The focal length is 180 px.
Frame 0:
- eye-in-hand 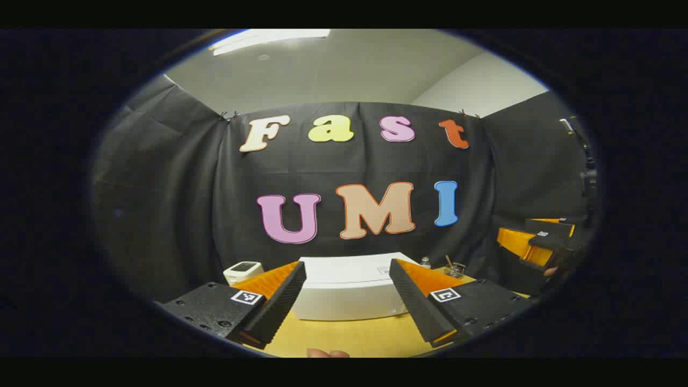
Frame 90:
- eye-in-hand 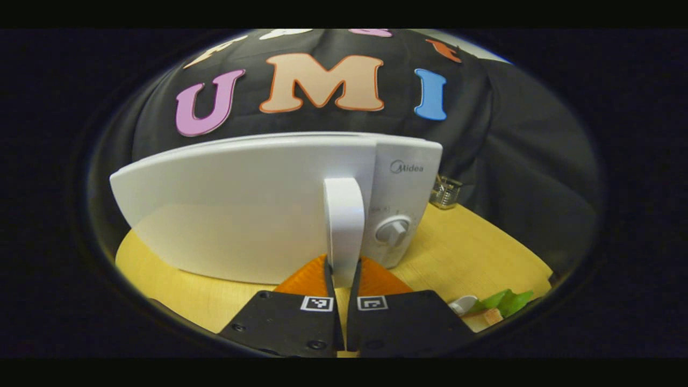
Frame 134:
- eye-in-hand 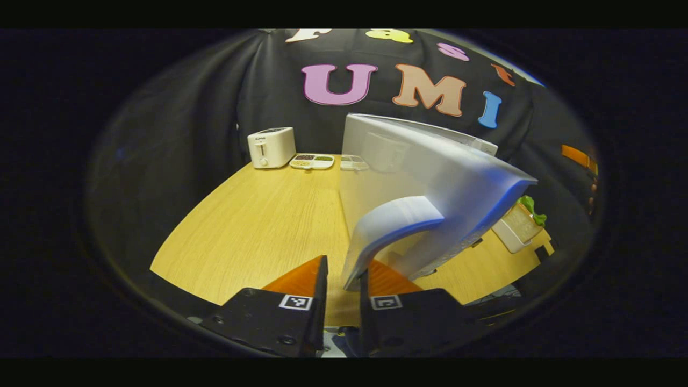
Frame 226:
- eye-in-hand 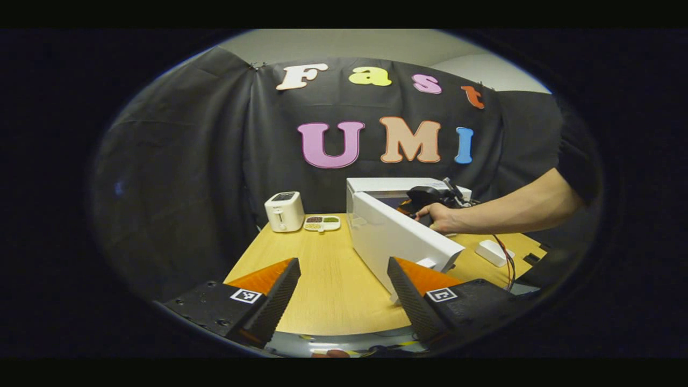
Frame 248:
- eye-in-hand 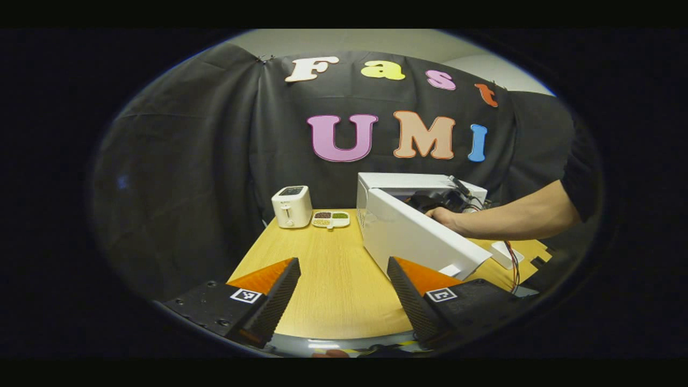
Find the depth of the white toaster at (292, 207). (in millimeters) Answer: 622
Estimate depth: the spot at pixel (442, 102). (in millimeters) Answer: 644
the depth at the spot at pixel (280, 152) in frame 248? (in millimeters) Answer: 768
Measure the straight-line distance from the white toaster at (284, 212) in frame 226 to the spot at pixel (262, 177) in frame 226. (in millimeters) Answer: 301
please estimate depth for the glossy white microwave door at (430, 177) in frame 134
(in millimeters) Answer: 92
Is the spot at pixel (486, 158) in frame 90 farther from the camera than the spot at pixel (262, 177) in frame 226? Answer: Nope
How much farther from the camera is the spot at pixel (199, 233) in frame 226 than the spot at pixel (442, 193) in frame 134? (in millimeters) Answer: 439
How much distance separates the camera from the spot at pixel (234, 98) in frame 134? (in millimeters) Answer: 528
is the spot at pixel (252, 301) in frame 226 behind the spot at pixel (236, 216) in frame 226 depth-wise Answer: Nope
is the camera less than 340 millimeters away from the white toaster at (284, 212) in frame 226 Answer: Nope
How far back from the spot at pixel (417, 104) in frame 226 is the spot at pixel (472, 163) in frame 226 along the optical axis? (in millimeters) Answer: 122
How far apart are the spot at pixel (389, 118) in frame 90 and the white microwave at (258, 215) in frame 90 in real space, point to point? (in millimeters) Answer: 503
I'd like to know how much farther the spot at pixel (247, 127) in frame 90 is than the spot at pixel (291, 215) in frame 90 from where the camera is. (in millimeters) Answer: 280
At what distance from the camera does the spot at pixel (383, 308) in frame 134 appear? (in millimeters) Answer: 62
